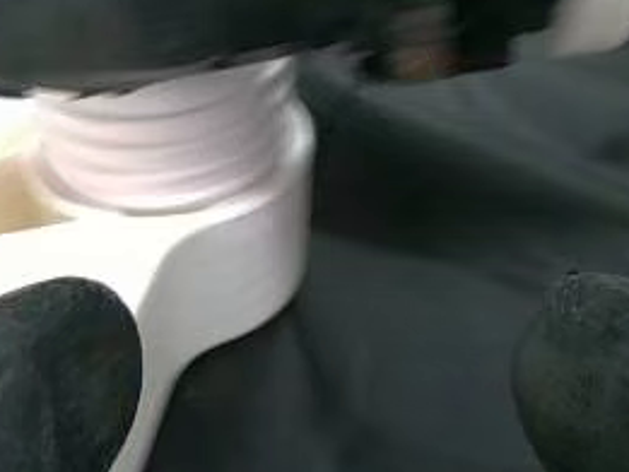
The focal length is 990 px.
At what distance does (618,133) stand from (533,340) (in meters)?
0.157

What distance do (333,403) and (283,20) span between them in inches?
2.78

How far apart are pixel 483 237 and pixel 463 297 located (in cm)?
1.8

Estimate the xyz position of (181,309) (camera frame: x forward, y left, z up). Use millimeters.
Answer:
(170, 23, -13)

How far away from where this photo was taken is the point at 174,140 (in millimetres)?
157

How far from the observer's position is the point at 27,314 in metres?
0.082

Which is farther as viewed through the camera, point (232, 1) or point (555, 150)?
point (555, 150)

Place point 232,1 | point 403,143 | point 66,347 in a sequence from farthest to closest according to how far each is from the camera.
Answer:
point 403,143, point 232,1, point 66,347

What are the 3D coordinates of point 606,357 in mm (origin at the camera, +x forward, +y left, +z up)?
(84, -24, -10)

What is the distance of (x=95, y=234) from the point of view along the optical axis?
0.525 feet

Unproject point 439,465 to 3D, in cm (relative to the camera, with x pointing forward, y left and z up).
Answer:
(16.4, -2.1, -3.9)

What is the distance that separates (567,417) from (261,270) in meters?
0.095

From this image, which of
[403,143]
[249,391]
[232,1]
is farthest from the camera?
[403,143]

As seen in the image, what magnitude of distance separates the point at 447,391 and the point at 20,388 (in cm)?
11.6

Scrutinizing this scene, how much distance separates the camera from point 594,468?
0.284 ft

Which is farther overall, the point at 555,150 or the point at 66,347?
the point at 555,150

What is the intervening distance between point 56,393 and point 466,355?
0.118 m

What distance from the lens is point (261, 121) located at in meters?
0.165

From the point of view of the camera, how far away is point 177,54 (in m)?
0.135

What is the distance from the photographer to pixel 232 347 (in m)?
0.182

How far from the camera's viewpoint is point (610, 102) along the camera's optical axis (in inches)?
9.94

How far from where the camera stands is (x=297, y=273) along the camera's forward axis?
0.635 feet

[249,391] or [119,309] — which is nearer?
[119,309]
